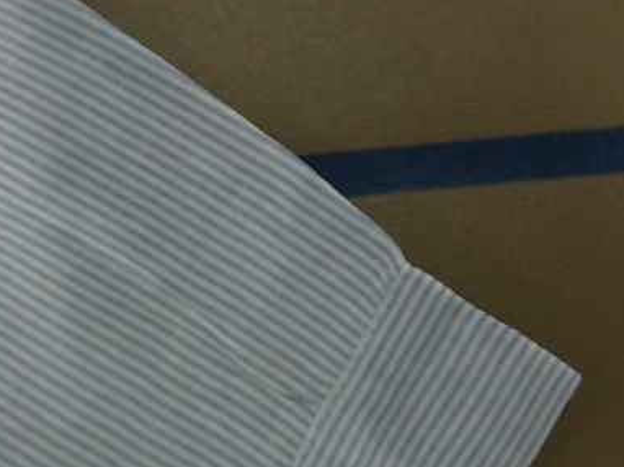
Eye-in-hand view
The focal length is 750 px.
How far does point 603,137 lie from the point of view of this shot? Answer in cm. Maybe 16.8 centimetres.
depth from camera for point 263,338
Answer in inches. It's roughly 6.3 inches from the lens.
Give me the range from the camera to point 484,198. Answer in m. The camera is 0.167 metres from point 484,198.
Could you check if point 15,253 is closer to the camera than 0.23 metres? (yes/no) Yes
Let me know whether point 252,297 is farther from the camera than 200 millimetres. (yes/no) No
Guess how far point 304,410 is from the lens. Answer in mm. I'd estimate 157 millimetres.
